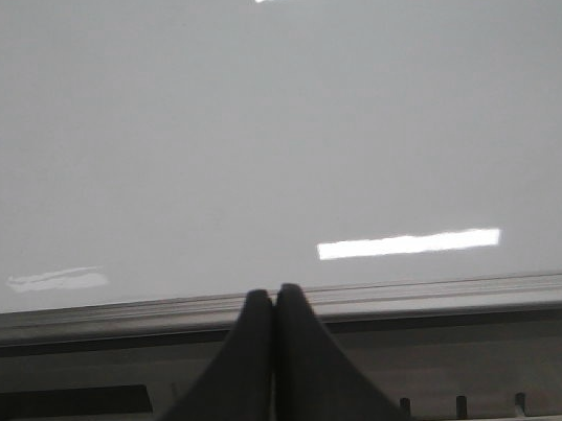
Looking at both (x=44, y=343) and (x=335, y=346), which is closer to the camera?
(x=335, y=346)

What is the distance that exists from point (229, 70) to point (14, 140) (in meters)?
0.166

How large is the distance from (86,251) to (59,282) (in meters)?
0.028

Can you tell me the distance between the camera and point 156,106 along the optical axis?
13.87 inches

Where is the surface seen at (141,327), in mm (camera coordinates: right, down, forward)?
(-89, 75, 332)

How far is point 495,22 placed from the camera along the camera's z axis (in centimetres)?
31.9

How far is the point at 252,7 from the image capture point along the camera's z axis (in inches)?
13.61

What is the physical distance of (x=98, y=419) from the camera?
0.425 m

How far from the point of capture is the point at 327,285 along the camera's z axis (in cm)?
32.2

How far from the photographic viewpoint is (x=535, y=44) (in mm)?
314

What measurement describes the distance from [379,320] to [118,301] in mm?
169

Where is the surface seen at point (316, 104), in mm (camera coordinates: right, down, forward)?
(23, -69, 333)

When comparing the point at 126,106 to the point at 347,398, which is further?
the point at 126,106

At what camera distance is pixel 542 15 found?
0.315m

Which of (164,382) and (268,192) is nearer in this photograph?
(268,192)

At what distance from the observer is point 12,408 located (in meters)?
0.432

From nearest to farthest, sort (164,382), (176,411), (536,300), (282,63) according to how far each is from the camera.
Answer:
(176,411)
(536,300)
(282,63)
(164,382)

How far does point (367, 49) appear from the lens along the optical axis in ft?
1.084

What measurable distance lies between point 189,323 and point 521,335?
8.21 inches

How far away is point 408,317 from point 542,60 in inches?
6.95

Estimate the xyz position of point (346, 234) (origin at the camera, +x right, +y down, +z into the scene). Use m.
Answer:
(0.041, 0.015, 0.323)

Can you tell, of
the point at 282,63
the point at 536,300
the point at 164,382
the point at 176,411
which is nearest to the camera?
the point at 176,411

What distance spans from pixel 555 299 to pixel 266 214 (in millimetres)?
175
